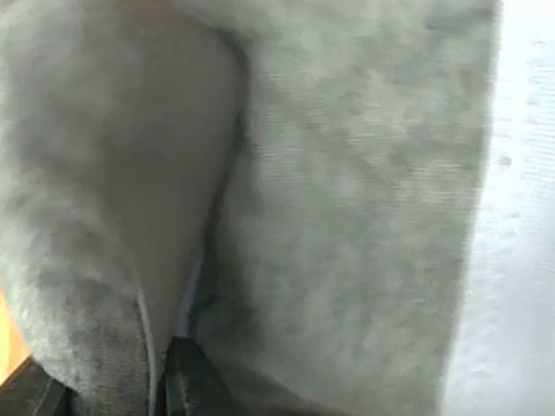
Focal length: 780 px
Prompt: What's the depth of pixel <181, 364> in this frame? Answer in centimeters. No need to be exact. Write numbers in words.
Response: Twelve centimetres

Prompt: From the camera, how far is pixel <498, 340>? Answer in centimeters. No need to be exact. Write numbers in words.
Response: Ten centimetres

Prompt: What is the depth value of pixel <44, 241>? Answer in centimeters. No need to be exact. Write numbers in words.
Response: Eleven centimetres

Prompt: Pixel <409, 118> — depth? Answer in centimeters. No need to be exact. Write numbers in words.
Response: Eleven centimetres

